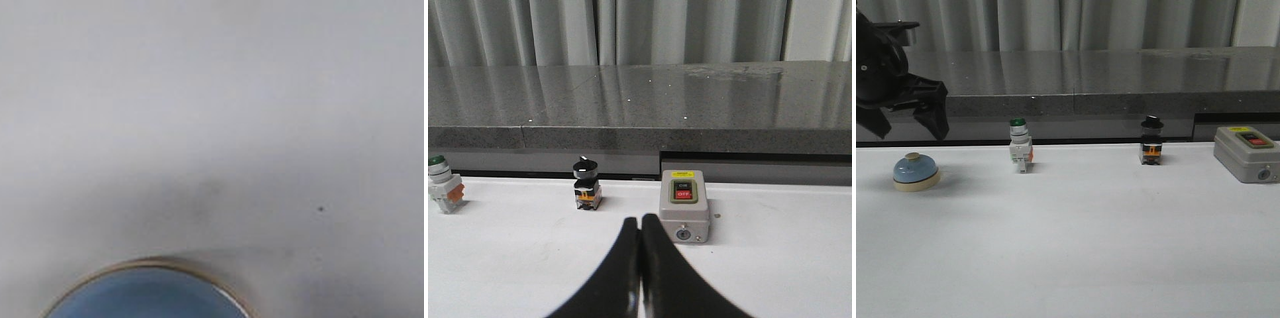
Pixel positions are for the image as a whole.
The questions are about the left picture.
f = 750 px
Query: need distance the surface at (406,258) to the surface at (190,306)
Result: 6.8 centimetres
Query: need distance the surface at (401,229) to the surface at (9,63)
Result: 11.4 centimetres
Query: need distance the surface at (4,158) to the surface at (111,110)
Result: 3.2 centimetres
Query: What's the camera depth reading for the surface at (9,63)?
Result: 20.4 centimetres
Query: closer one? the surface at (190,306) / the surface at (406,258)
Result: The surface at (190,306)
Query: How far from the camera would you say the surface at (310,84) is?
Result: 21.0 centimetres
